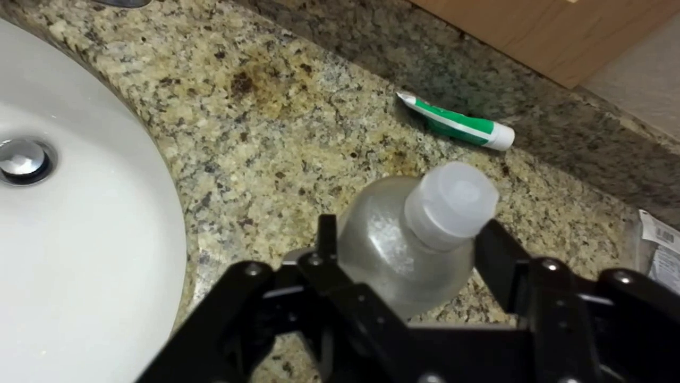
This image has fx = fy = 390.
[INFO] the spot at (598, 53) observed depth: 30 cm.
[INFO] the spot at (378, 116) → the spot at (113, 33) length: 23 cm.
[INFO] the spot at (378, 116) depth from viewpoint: 36 cm.
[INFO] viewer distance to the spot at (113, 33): 30 cm.
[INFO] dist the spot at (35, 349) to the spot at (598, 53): 50 cm.
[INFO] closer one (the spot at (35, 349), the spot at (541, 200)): The spot at (35, 349).
